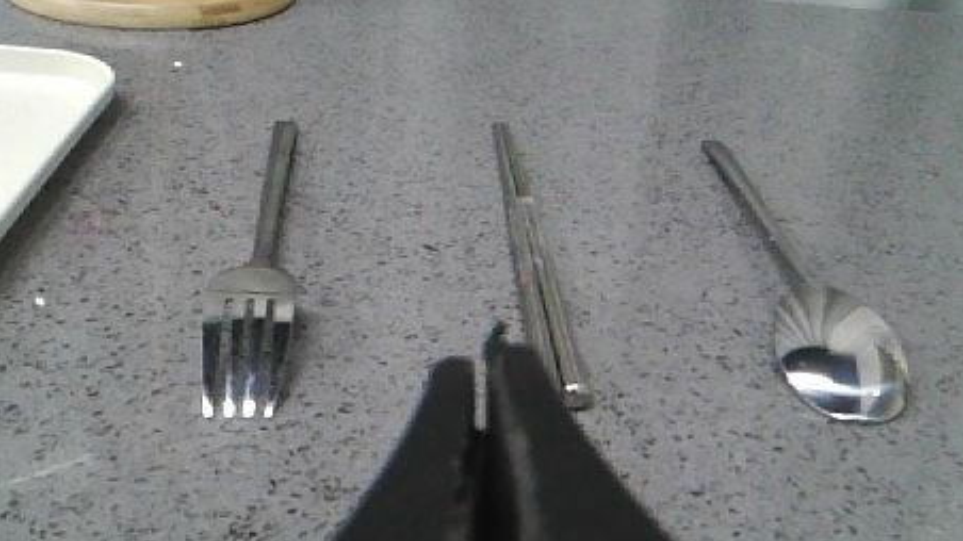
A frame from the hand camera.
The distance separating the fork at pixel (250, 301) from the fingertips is one hundred seventy-nine millimetres.
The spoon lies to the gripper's right.
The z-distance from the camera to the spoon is two hundred ninety-five millimetres.
